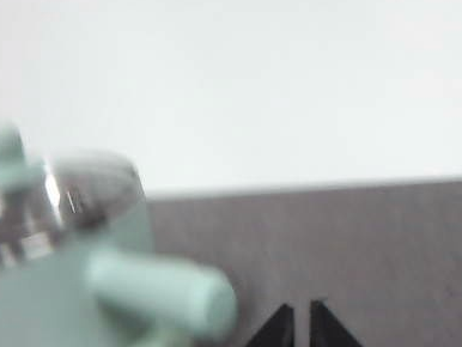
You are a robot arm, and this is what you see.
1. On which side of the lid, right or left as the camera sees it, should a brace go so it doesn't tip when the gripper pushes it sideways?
left
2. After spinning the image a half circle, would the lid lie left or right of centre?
right
